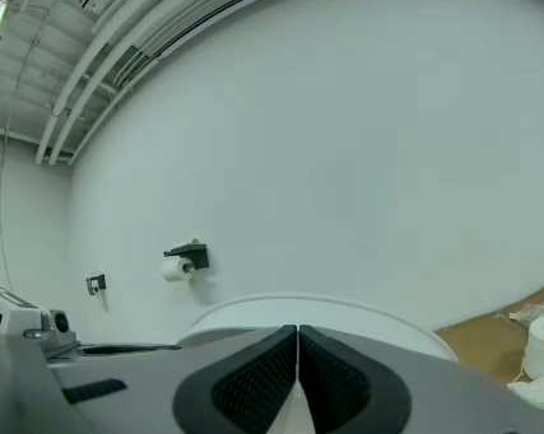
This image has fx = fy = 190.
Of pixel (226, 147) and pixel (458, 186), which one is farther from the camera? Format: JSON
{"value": "pixel (226, 147)"}
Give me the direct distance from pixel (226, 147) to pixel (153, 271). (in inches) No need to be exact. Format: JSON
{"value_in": 29}
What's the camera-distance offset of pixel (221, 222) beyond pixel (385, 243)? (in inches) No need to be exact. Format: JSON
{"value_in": 10}
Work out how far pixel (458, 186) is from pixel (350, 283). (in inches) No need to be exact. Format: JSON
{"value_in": 18}
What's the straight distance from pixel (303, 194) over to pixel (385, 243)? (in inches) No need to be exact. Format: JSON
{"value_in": 12}
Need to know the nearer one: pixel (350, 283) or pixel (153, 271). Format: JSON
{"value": "pixel (350, 283)"}
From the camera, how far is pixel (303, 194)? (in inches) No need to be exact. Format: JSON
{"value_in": 25}
